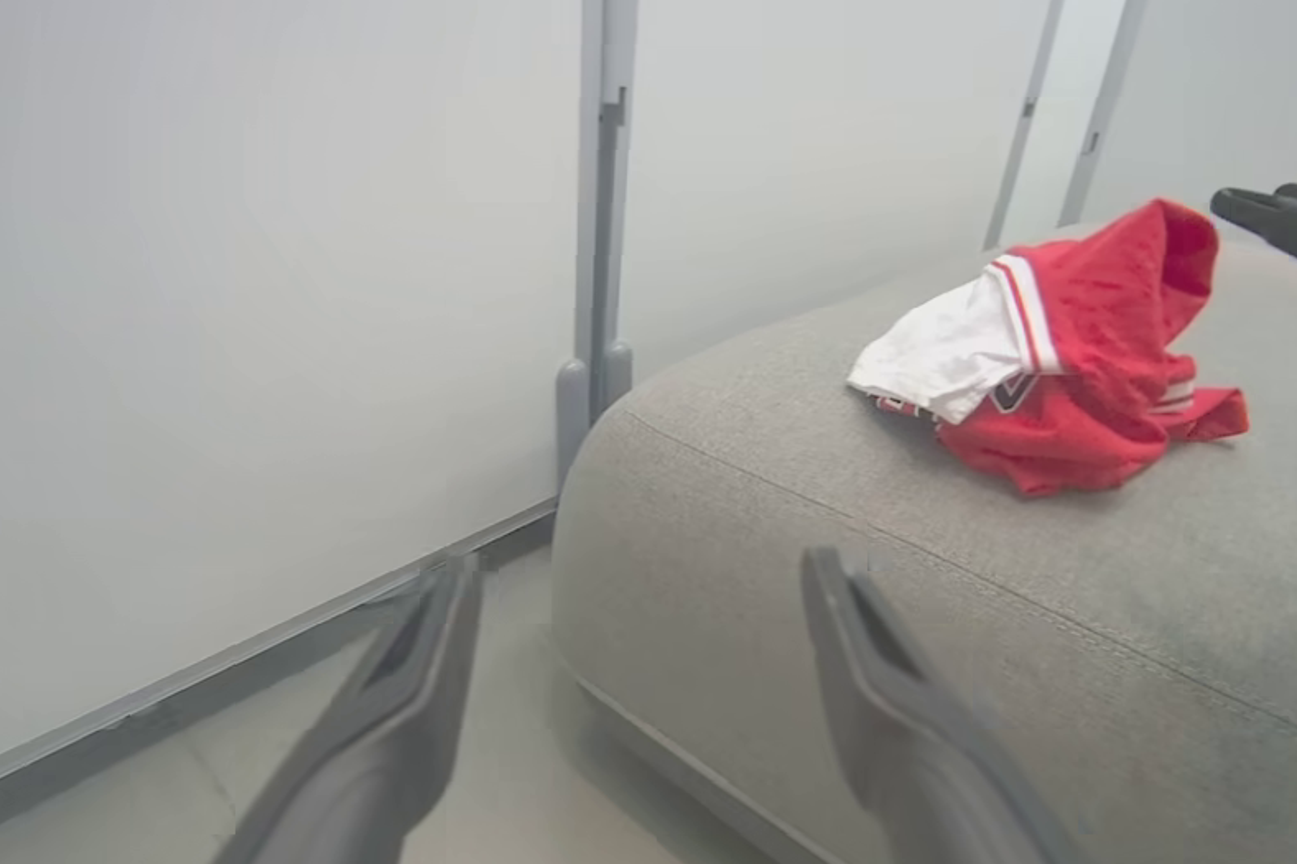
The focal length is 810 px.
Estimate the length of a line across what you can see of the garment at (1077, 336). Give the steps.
Real size ≈ 13.4 cm
Opposite edges: (1044, 243), (1128, 478)
Size in the image = √((1128 − 1044)² + (478 − 243)²) = 250 px
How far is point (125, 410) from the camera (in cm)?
54.3
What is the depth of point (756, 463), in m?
0.483
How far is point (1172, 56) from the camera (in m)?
1.166
